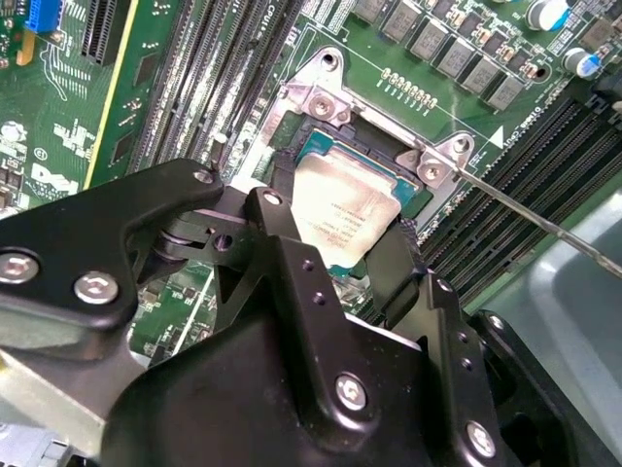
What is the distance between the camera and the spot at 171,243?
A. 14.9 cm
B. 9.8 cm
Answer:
B.
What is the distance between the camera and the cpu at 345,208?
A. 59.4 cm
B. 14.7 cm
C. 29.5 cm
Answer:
B.
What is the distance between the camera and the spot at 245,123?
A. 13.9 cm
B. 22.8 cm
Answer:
A.
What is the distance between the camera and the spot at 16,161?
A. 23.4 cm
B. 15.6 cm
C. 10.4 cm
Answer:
B.
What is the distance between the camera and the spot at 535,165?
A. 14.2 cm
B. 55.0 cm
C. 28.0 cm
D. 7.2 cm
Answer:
A.
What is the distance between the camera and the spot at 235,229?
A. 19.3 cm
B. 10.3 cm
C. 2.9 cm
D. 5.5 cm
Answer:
B.
